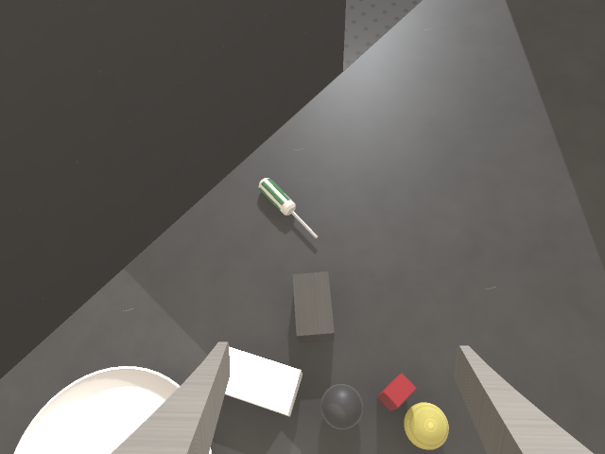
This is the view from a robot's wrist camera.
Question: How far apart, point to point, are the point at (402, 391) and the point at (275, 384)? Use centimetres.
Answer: 11.6

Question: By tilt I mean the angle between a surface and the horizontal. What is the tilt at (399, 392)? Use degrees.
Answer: 0

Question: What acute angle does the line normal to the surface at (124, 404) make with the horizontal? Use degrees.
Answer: 90

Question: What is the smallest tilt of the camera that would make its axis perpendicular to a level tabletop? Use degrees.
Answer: 26

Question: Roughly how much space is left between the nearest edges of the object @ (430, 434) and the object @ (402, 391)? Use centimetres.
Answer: 1.0

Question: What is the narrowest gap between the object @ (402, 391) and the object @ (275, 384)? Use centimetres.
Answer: 7.7

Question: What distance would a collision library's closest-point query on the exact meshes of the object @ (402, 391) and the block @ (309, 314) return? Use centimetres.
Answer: 6.9

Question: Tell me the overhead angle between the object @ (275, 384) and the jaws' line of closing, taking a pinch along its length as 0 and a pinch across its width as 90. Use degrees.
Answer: 16

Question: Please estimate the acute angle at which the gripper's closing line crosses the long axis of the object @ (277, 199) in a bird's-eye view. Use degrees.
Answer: 48

